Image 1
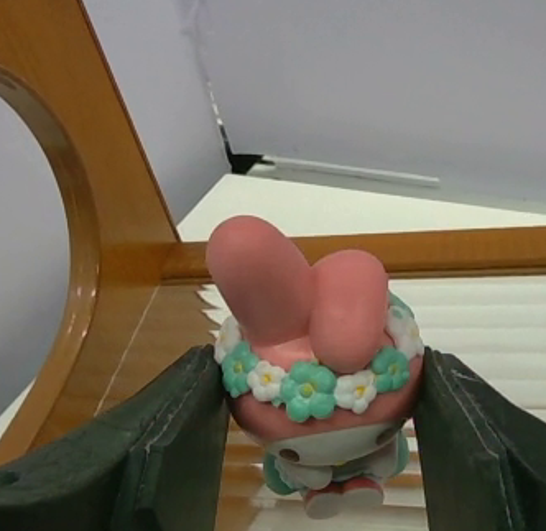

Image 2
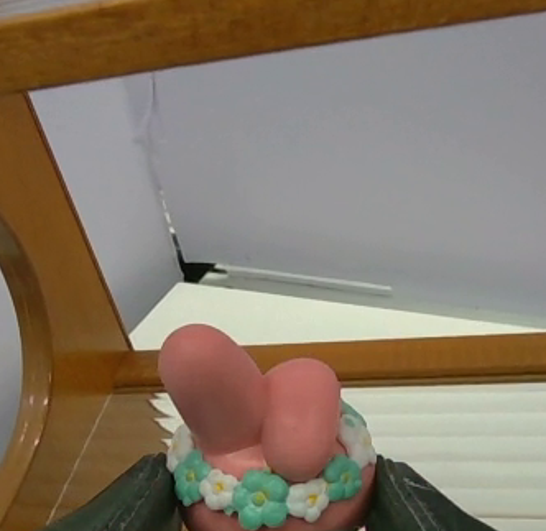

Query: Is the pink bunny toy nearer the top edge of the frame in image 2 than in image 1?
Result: no
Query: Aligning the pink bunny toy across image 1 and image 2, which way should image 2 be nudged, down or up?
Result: up
